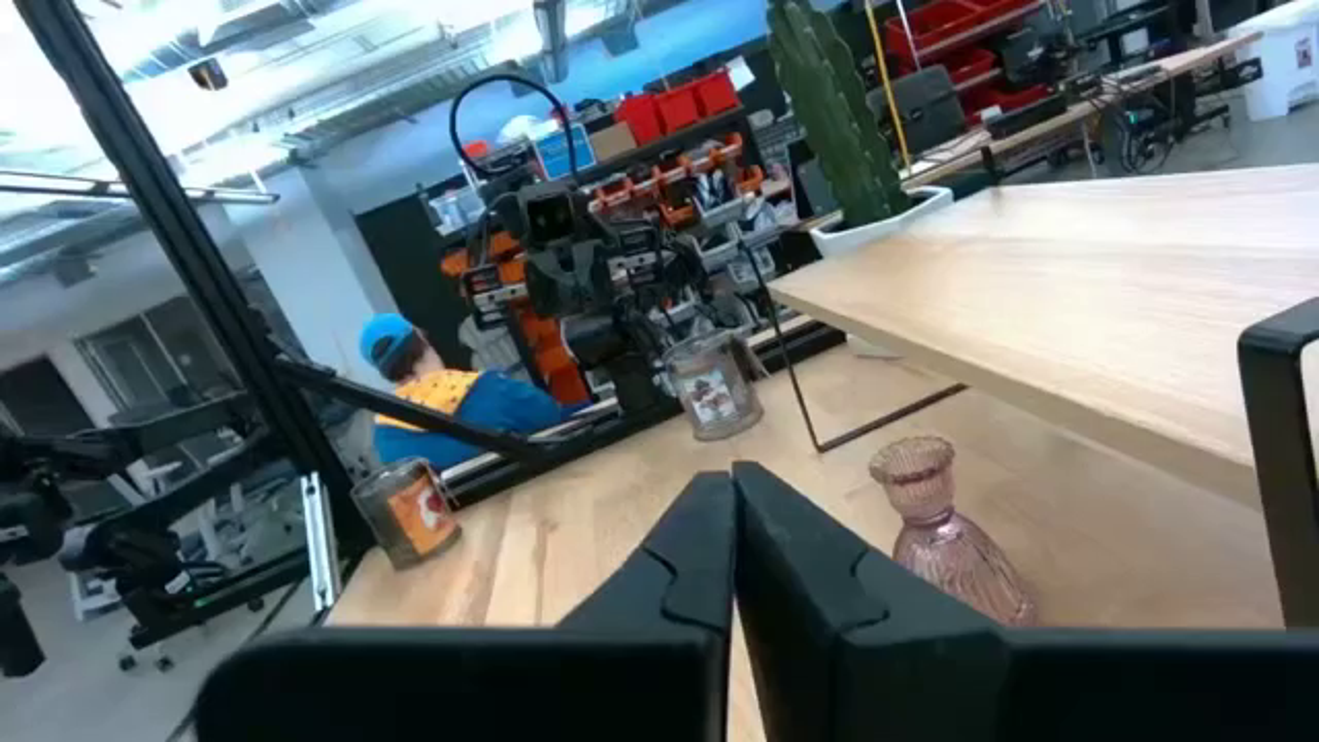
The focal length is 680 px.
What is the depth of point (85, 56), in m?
0.652
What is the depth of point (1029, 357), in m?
0.233
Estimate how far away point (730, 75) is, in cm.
227.0
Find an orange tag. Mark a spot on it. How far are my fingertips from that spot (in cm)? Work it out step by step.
Where the fingertips would meet: pixel (729, 490), depth ≈ 10.9 cm
Orange tag: pixel (419, 512), depth ≈ 65.8 cm
Forward = object depth - fingertip depth = 65.8 - 10.9 = 54.9 cm
Right of the fingertips ≈ -25.1 cm
Down from the fingertips ≈ 11.6 cm
Straight-line distance = √(forward² + right² + down²) = √(54.9² + (-25.1)² + 11.6²) = 61.5 cm
